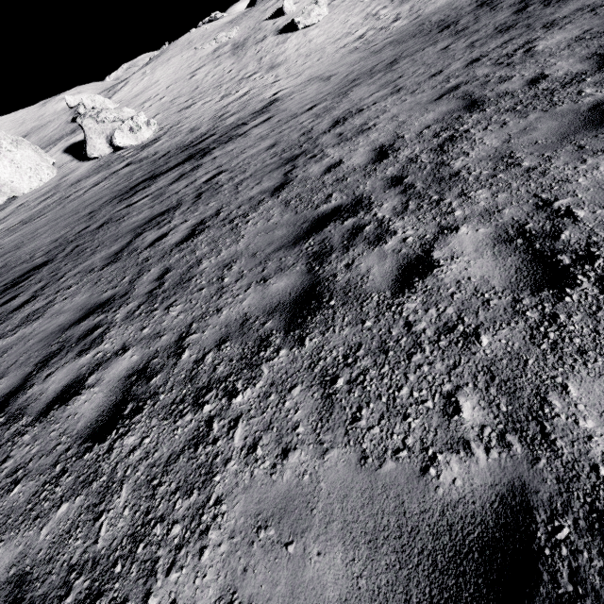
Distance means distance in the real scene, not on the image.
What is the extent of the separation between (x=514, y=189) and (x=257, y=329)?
3.30 m

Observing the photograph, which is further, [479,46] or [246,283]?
[479,46]

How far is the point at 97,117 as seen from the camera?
68.9 feet

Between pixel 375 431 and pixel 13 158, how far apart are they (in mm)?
30248

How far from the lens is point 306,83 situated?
1888 cm

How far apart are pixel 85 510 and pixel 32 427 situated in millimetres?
1597

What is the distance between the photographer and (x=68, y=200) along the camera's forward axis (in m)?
16.0

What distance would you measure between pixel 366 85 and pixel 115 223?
10425 mm

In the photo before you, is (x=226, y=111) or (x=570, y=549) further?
(x=226, y=111)

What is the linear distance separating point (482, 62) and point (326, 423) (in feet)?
34.0

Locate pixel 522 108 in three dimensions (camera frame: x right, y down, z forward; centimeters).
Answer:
(368, -324, 504)

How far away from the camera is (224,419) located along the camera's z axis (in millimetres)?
2473

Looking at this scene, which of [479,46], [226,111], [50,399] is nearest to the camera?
[50,399]

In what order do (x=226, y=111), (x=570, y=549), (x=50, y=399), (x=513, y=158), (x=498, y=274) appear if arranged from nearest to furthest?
(x=570, y=549)
(x=498, y=274)
(x=50, y=399)
(x=513, y=158)
(x=226, y=111)

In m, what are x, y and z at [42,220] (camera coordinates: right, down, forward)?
(-12.52, -3.94, 14.59)

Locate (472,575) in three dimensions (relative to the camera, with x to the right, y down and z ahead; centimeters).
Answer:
(77, 123, 136)

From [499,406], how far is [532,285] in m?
1.13

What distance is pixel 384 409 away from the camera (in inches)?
81.3

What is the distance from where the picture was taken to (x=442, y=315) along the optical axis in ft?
8.13

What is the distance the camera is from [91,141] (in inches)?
842

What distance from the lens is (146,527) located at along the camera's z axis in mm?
2029

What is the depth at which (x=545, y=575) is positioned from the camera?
1.29 meters

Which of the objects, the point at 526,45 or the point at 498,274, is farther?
the point at 526,45
